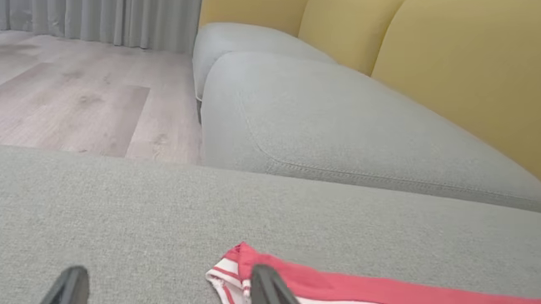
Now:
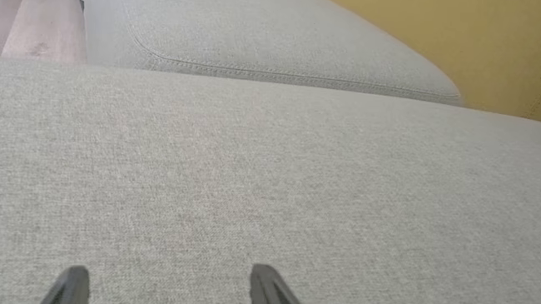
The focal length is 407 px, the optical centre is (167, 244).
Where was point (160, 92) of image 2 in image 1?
[286, 196]
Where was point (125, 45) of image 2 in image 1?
[247, 149]
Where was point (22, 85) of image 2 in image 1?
[196, 187]
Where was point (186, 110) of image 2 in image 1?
[307, 210]
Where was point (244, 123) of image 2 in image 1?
[348, 222]
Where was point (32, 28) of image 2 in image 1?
[154, 121]
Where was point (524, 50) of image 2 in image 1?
out of view
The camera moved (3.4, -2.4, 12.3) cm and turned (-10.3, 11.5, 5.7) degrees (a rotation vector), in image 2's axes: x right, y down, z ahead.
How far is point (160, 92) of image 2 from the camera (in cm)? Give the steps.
Match in image 1: (286, 196)
Lens distortion: small
Corrected for the turn = (286, 196) rotated by (10.3, -11.5, -5.7) degrees = (195, 115)
Disparity in x = 195 - 160 = 35 px
Pixels from centre = 195 - 167 = 28 px
Depth = (focal length * move right - pixels from centre * move ahead) / disparity = (407 * 3.4 - 28 * 12.3) / 35 = (1383.8 - 344.4) / 35 = 1039.4 / 35 = 29.7 cm
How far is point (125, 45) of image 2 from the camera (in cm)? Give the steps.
Match in image 1: (247, 149)
Lens distortion: small
Corrected for the turn = (247, 149) rotated by (10.3, -11.5, -5.7) degrees = (153, 66)
Disparity in x = 153 - 125 = 28 px
Pixels from centre = 153 - 167 = -14 px
Depth = (focal length * move right - pixels from centre * move ahead) / disparity = (407 * 3.4 - (-14) * 12.3) / 28 = (1383.8 - (-172.2)) / 28 = 1556 / 28 = 55.6 cm
